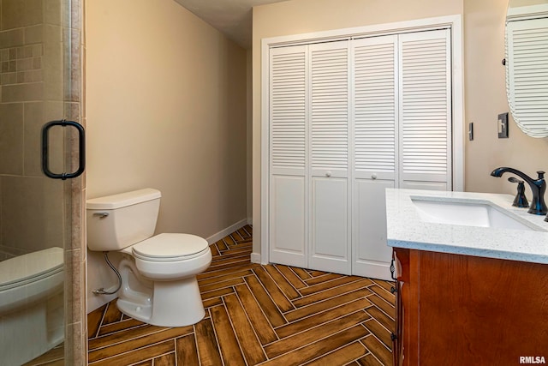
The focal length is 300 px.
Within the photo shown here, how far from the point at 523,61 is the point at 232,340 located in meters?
1.93

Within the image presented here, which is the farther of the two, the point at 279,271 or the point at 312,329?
the point at 279,271

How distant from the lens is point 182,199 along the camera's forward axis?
2.79 metres

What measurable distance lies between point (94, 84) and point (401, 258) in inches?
80.0

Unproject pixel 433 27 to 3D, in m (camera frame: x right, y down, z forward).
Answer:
(1.20, -1.16, 2.21)

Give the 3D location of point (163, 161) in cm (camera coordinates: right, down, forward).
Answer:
(-95, -18, 252)

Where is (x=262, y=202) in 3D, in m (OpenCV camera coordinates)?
(-0.11, 0.18, 2.73)

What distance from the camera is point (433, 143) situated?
7.36 feet

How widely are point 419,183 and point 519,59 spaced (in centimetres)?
116

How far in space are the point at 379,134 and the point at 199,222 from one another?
1927 mm

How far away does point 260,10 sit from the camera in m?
2.65

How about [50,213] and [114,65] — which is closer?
[50,213]

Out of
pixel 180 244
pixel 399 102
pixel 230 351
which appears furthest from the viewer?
pixel 399 102

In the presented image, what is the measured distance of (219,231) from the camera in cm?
343

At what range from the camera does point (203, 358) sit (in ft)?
4.92

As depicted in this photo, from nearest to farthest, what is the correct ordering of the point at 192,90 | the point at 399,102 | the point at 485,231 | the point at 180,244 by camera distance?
the point at 485,231
the point at 180,244
the point at 399,102
the point at 192,90

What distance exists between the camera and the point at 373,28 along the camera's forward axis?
2.32 metres

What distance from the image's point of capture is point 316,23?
2.49m

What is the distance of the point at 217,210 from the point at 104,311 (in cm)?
159

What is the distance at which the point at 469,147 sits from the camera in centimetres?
211

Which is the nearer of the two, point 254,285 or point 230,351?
point 230,351

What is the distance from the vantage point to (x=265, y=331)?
1738mm

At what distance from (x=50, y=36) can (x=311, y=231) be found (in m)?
2.14
